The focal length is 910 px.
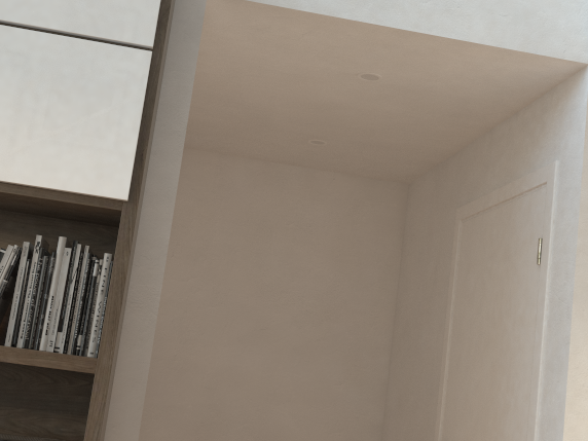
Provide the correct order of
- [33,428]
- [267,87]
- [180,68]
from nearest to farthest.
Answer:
[33,428], [180,68], [267,87]

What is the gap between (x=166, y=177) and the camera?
2570 millimetres

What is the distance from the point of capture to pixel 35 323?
2236mm

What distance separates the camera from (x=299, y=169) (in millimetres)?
4703

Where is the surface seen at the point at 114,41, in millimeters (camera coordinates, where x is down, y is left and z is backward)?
(-446, 447, -2264)

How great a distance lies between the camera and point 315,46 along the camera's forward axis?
9.80 ft

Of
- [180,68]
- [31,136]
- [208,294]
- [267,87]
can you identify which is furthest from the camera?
[208,294]

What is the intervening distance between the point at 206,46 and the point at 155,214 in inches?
32.1

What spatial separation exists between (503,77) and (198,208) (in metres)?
1.98

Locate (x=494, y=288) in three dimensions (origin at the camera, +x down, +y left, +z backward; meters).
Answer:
(0.25, -0.73, -3.34)

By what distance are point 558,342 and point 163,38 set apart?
4.84ft

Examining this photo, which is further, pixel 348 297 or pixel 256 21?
pixel 348 297

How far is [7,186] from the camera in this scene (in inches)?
85.6

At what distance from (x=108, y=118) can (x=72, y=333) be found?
536 mm

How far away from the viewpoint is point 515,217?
128 inches

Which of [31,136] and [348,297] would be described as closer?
[31,136]

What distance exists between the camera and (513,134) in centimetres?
339

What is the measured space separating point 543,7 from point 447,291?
143 cm

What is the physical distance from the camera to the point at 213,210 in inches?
181

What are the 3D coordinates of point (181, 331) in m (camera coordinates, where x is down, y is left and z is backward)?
(0.54, 0.55, -4.48)

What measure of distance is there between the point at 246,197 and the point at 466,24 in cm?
206

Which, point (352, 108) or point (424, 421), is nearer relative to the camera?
point (352, 108)

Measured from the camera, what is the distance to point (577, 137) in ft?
9.34
